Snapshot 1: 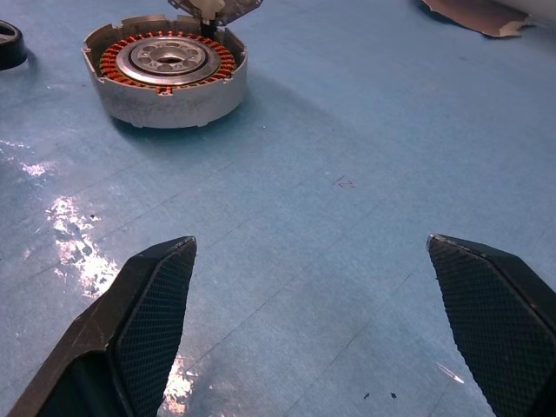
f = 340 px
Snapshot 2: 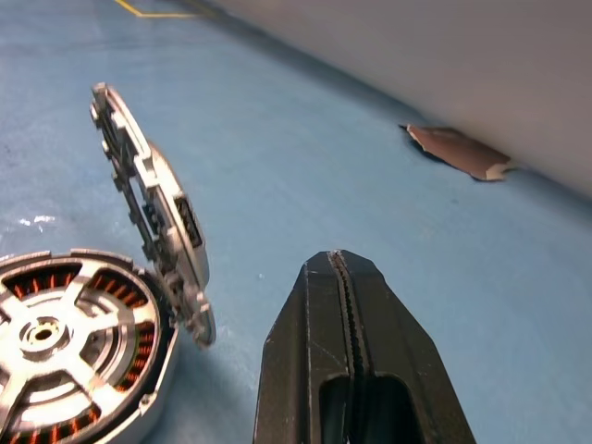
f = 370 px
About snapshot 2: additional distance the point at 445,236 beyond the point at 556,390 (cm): 10.5
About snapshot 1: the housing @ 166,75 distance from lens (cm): 20.4
